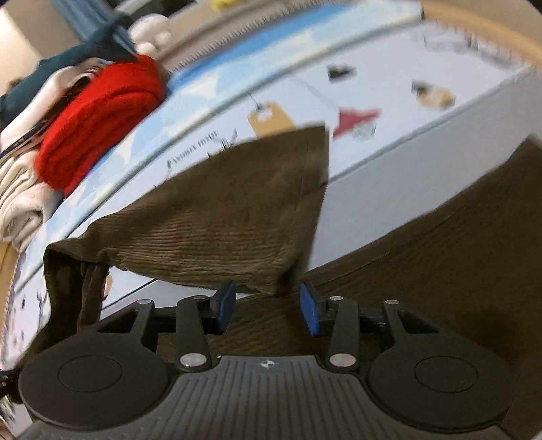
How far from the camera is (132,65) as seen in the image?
674 millimetres

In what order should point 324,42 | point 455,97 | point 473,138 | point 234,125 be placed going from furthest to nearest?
point 324,42 > point 234,125 > point 455,97 > point 473,138

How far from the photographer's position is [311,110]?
37.2 cm

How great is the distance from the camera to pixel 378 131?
0.293 meters

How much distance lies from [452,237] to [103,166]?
864 millimetres

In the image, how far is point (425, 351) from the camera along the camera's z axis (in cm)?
5.4

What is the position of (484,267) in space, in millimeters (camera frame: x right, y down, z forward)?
(177, 34, 149)

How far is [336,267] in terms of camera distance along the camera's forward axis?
0.213 meters

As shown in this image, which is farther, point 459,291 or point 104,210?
point 104,210

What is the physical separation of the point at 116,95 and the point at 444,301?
0.878 meters

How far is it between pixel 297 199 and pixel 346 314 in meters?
0.197

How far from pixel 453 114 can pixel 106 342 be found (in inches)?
15.99

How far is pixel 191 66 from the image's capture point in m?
0.800

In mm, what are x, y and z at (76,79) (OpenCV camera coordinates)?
(-675, -517, 573)

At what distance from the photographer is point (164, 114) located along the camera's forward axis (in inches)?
24.82

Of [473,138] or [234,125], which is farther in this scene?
[234,125]

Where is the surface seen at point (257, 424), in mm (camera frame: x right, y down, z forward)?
(-2, 38, 37)

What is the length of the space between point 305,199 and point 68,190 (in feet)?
3.060

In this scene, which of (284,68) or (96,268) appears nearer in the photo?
(96,268)

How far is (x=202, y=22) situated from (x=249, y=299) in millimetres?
1253

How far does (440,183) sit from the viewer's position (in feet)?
0.729

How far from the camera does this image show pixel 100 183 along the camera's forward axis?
602 millimetres

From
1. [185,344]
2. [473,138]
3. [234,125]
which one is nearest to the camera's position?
[185,344]
